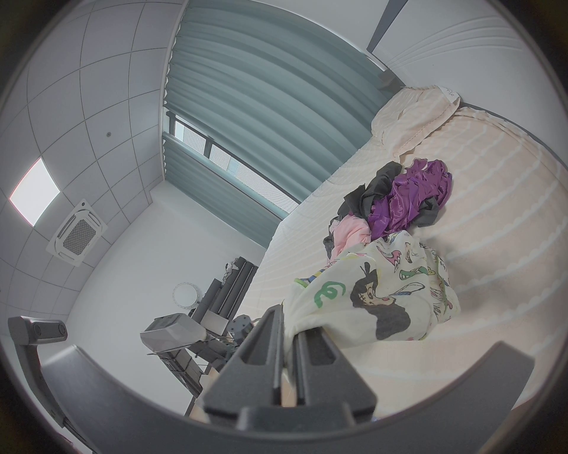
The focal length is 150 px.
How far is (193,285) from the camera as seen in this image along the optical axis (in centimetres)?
263.2

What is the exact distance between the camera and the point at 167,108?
1559 mm

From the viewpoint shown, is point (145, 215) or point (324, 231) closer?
point (324, 231)

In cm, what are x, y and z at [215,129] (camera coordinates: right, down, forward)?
(-88.3, -125.9, 167.6)

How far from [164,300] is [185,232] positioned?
4.676 feet

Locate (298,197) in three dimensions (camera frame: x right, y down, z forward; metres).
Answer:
(0.202, -0.411, 2.080)

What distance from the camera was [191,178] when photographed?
2532mm

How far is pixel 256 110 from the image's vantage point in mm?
1379

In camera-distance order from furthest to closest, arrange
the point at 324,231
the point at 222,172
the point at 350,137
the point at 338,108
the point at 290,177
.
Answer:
the point at 222,172 > the point at 290,177 > the point at 350,137 > the point at 338,108 > the point at 324,231

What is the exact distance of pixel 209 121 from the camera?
1.609m

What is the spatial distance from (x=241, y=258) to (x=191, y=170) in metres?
1.939

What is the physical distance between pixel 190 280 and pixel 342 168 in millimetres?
3145

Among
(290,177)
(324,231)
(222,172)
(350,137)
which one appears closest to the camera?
(324,231)

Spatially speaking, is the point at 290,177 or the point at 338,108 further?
the point at 290,177

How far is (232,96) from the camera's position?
51.63 inches

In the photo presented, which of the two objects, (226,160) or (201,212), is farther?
(201,212)

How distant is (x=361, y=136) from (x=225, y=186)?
207.0 centimetres

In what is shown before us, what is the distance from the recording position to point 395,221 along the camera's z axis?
357 millimetres

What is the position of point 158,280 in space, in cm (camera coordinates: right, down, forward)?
(-240.1, 102.2, 233.8)

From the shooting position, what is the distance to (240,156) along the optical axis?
6.188 ft

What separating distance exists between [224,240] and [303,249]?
8.314ft

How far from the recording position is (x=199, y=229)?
2.926m

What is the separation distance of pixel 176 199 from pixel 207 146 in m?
1.536
